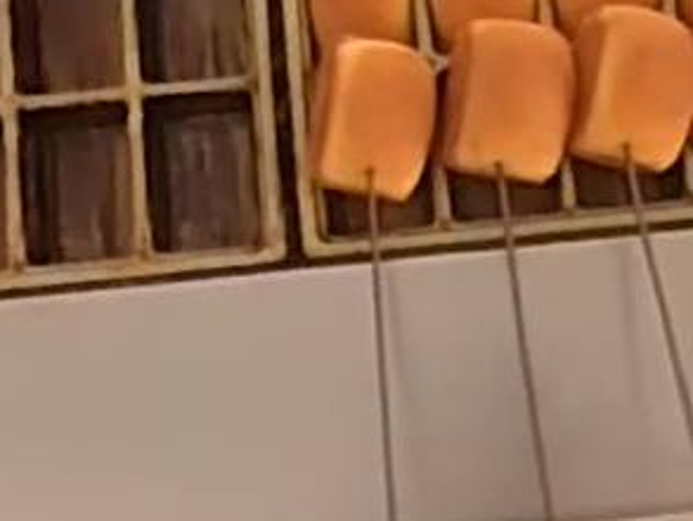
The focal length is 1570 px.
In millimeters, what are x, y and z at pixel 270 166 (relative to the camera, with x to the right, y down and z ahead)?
(-29, -36, 610)

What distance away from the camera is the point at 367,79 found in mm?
570

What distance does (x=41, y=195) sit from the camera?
651 mm

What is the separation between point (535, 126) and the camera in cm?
56.6

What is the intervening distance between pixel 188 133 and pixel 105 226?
0.050 meters

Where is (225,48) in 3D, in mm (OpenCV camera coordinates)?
(-50, -88, 654)

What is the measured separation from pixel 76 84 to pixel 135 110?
0.154 feet

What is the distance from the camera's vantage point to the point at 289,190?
1.991ft

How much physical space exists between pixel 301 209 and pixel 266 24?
74 millimetres

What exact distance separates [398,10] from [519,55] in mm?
69

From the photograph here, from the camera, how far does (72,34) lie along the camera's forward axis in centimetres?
65.6

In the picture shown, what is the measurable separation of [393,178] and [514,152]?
4.6cm

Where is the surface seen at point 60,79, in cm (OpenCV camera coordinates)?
(-11.6, -7.4, 65.2)

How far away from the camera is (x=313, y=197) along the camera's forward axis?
0.608 metres

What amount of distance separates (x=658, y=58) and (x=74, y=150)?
0.795 feet

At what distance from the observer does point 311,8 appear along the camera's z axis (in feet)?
2.024

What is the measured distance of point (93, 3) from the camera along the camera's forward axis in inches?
25.91

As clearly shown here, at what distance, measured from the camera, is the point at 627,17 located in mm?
560
